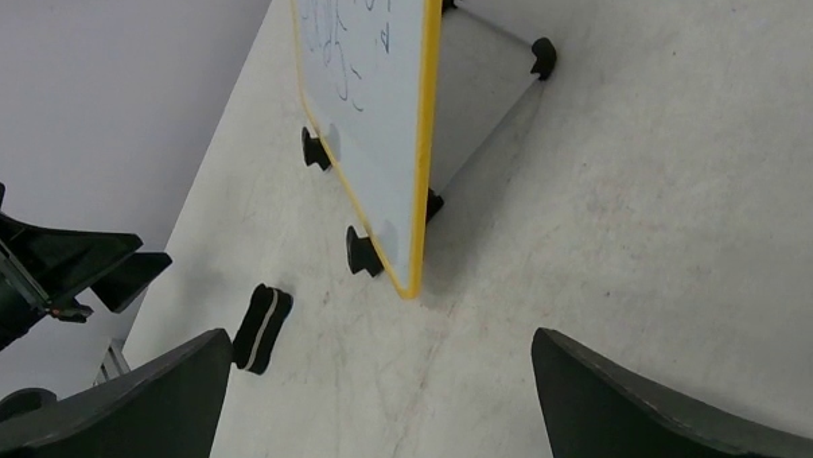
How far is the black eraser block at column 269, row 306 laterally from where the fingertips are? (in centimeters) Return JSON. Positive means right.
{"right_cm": -9.1}

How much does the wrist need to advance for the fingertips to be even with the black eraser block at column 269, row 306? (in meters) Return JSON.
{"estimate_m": 0.175}

